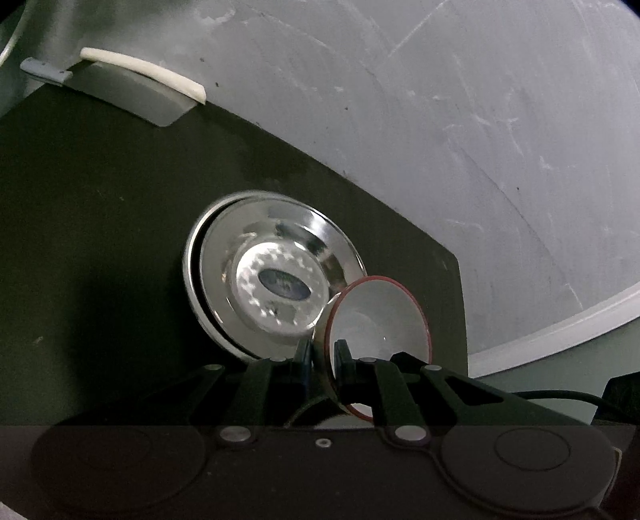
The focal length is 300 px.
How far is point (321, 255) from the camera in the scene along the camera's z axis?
298 millimetres

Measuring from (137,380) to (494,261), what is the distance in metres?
0.58

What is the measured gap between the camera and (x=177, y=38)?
0.25 m

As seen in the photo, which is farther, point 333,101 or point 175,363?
point 333,101

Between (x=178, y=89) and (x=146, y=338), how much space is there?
0.31 metres

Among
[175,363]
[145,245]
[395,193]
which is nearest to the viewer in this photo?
[175,363]

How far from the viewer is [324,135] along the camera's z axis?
0.37 meters

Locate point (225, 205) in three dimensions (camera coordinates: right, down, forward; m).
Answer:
(-0.083, -0.061, 0.247)

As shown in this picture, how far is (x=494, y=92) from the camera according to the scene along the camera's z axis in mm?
266

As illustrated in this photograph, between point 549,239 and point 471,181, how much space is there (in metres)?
0.21

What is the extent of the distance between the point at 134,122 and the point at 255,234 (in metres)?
0.20

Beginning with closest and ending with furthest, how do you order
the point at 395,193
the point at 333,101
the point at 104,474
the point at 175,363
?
1. the point at 104,474
2. the point at 175,363
3. the point at 333,101
4. the point at 395,193

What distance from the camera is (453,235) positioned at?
1.560ft

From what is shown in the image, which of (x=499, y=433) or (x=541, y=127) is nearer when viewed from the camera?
(x=499, y=433)

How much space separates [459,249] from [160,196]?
18.69 inches

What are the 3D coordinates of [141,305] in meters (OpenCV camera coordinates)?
(-0.137, 0.023, 0.197)

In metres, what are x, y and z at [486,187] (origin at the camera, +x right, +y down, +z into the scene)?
(0.245, -0.129, 0.383)

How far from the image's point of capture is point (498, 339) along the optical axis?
76.9 centimetres

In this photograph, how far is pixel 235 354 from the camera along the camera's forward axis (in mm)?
197

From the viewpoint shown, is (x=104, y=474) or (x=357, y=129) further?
(x=357, y=129)

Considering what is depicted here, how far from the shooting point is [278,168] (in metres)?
0.35

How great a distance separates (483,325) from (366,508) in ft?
2.64

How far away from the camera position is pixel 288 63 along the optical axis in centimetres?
28.8
